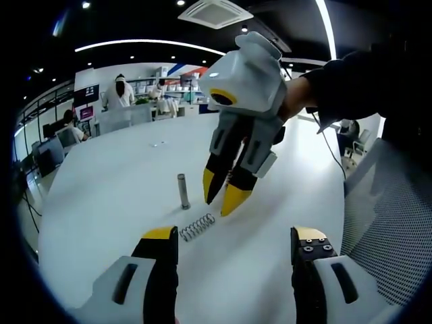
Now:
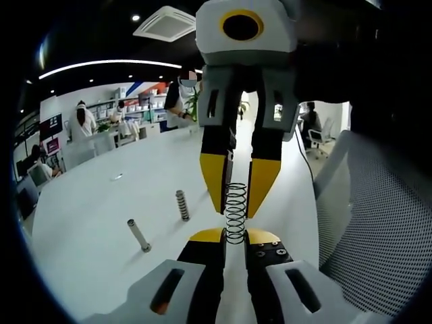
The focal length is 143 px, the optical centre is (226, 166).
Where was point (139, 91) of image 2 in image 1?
[181, 72]
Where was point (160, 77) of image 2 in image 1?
[204, 61]
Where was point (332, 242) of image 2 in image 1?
[353, 235]
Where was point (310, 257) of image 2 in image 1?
[333, 242]
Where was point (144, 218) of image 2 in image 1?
[186, 181]
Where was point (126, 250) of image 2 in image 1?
[163, 206]
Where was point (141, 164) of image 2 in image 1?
[183, 137]
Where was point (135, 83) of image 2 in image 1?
[177, 64]
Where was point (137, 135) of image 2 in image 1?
[175, 113]
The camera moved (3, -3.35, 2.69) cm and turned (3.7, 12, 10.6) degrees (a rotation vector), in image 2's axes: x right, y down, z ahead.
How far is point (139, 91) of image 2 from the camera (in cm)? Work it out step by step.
Same point in image 1: (181, 72)
Lens distortion: too large to triangulate
Depth by eye ≈ 348.6 cm
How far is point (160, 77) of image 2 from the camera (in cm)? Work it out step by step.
Same point in image 1: (204, 61)
Lens distortion: too large to triangulate
Depth by eye ≈ 367.6 cm
